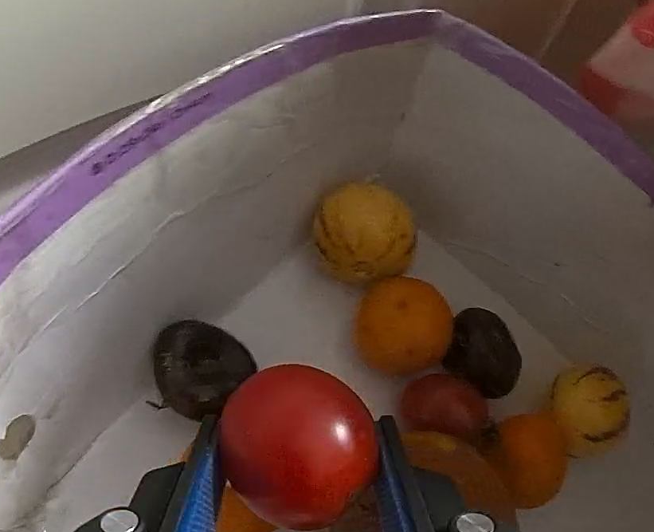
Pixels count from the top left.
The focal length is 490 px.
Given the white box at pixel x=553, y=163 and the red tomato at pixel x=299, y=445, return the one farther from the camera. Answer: The white box
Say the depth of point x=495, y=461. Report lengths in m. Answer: ~0.18 metres
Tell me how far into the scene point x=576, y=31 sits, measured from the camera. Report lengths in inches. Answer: ~11 inches
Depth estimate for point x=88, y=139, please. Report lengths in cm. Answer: ~16 centimetres
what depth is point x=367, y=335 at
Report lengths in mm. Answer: ~202 millimetres
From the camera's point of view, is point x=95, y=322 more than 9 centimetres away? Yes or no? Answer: Yes
